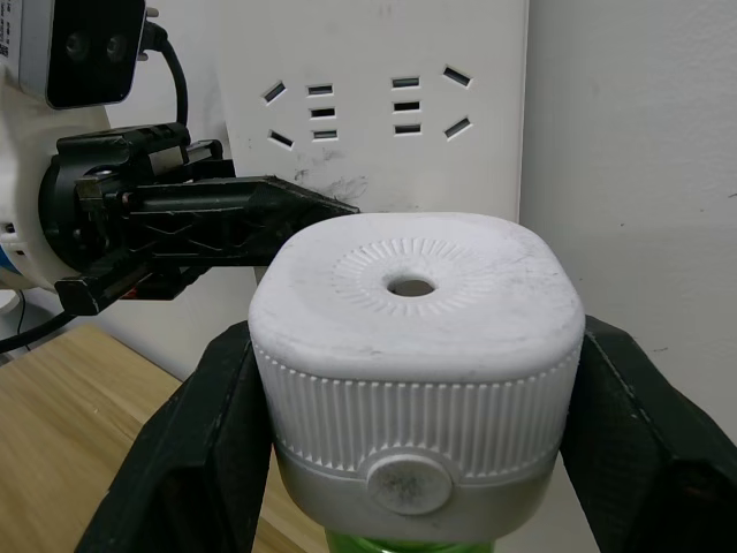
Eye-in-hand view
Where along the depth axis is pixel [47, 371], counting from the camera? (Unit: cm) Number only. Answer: 49.0
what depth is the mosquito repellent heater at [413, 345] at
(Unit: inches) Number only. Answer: 2.5
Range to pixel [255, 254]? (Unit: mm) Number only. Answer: 128
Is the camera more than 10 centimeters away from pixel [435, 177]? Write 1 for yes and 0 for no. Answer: 1
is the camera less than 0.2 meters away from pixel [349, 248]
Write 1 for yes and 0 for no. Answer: 1
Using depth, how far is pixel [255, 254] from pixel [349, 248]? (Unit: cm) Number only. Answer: 4.4
